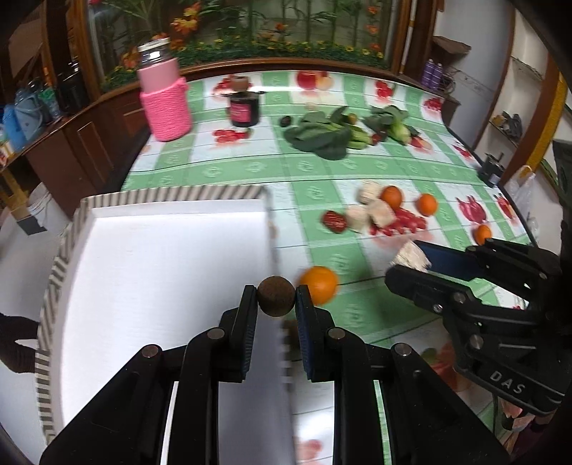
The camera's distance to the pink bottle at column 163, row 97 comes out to 26.3 cm.
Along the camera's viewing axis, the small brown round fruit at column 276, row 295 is 11.2 cm out.
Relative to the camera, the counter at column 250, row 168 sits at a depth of 28.5 cm.
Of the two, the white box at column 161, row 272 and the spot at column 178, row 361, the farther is the white box at column 161, row 272.
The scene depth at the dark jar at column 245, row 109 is 32.9 cm.
